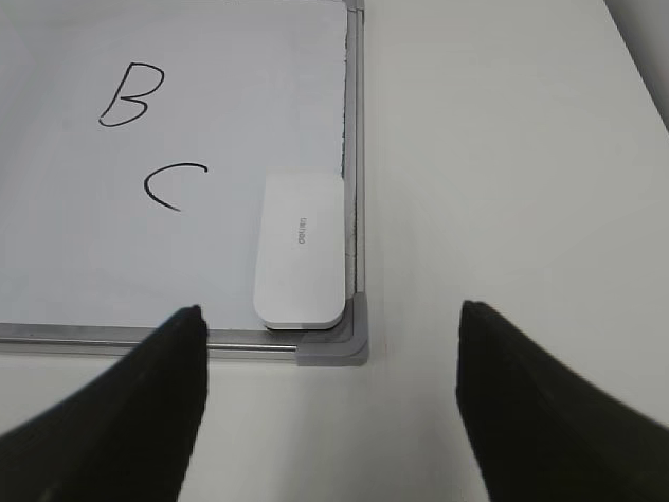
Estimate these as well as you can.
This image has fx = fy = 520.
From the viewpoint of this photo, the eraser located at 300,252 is 36.9 centimeters away.
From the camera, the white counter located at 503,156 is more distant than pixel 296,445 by 13.7 centimeters.
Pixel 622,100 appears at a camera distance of 50.2 centimeters.
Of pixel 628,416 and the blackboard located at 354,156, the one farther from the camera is the blackboard located at 354,156.
